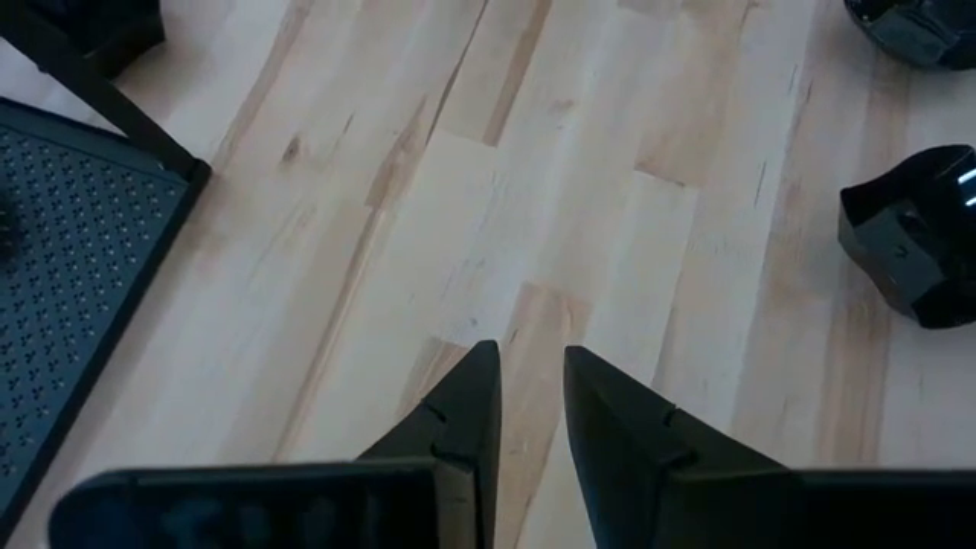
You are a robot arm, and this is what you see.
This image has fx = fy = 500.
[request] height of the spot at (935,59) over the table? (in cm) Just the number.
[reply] 2.3
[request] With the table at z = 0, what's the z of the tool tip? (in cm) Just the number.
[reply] 17.3
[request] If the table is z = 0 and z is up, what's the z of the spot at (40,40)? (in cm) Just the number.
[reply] 12.0
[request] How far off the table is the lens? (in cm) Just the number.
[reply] 28.4
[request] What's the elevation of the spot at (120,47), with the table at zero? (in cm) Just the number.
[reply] 1.8
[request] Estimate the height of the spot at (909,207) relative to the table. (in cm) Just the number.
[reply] 2.9
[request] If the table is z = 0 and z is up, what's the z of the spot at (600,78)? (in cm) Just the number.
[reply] 0.0
